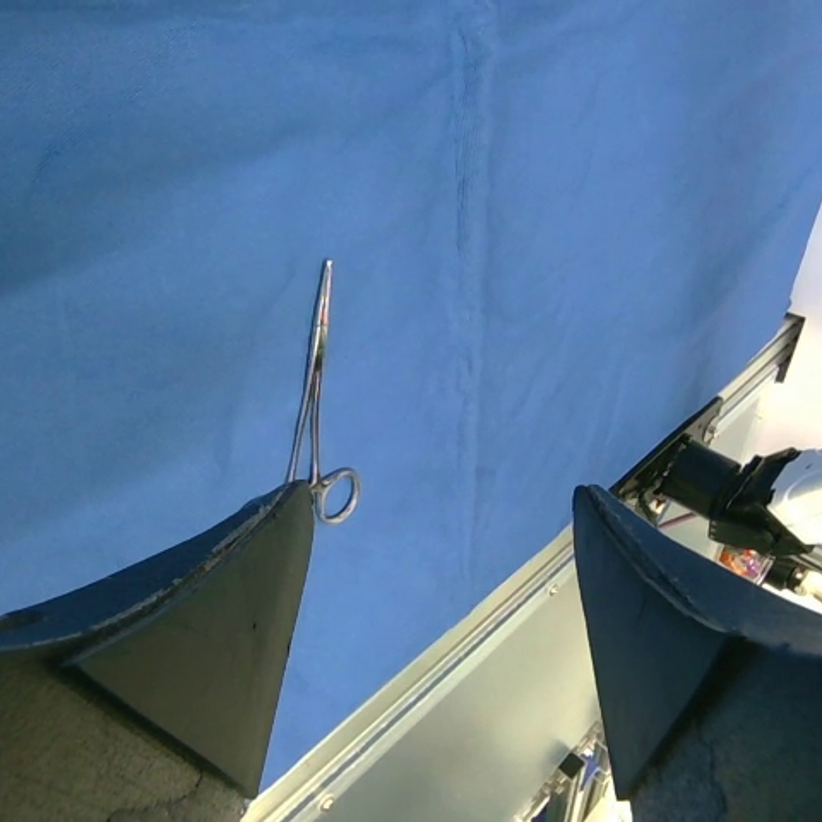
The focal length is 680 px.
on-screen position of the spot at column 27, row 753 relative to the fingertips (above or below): below
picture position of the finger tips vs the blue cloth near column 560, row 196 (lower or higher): lower
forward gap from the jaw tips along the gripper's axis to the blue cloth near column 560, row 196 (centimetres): 21.9
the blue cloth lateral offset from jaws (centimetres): 4.8 right
